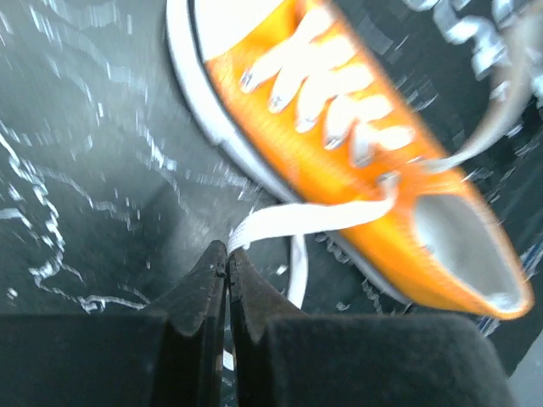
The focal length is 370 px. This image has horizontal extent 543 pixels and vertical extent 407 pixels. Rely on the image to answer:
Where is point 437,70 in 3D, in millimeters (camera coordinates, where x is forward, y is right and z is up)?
(266, 114, 92)

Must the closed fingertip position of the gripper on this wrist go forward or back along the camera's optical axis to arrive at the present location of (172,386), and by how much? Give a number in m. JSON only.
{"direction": "back", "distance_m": 0.104}

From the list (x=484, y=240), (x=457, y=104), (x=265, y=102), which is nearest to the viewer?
(x=265, y=102)

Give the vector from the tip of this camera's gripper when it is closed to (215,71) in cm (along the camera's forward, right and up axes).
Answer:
(2.5, -0.9, 8.2)

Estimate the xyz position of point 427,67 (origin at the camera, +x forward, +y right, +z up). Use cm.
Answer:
(26.2, 10.6, 9.3)

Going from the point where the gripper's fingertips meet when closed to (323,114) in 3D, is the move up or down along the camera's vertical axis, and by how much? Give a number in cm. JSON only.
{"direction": "up", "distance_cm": 6.3}

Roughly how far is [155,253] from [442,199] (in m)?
0.156

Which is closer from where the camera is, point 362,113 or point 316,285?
point 362,113

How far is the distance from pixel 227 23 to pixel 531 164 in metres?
0.269

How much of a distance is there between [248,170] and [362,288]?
0.387ft

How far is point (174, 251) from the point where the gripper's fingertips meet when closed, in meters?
0.071

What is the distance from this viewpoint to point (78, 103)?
18.1 centimetres

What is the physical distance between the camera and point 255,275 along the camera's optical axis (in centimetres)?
10.9

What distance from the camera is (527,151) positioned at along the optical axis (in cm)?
30.5

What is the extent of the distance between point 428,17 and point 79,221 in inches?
10.18

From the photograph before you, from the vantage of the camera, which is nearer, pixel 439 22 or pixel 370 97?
pixel 370 97

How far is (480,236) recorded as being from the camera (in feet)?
0.666

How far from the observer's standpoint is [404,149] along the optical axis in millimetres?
184

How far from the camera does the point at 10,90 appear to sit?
169mm

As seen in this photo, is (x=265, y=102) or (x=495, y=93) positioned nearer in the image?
(x=265, y=102)

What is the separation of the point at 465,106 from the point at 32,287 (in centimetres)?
30.4

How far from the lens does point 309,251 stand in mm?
240

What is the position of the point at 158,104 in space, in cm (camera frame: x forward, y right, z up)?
(19.7, -6.2, 5.4)

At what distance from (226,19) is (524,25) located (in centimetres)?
24.7

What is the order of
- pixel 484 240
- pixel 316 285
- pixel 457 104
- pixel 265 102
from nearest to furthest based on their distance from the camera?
pixel 265 102 → pixel 484 240 → pixel 316 285 → pixel 457 104

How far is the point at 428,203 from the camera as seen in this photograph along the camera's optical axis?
198 mm

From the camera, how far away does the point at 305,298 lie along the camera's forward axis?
242 millimetres
